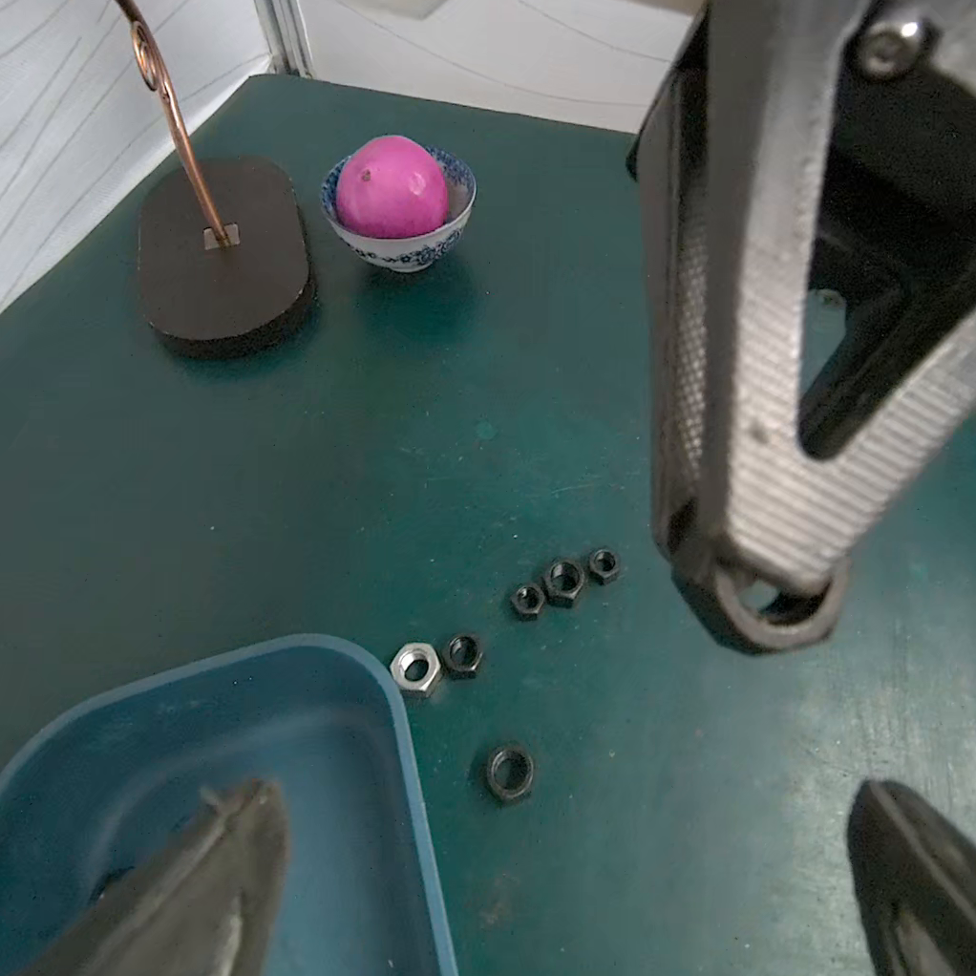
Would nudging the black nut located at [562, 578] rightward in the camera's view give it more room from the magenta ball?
Yes.
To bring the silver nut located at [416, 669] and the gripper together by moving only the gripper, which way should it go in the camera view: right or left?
Left.
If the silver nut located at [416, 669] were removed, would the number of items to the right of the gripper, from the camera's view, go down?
No.
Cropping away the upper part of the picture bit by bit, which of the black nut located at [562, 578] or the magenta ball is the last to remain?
The black nut.
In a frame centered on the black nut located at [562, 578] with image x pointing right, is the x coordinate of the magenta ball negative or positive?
Negative.
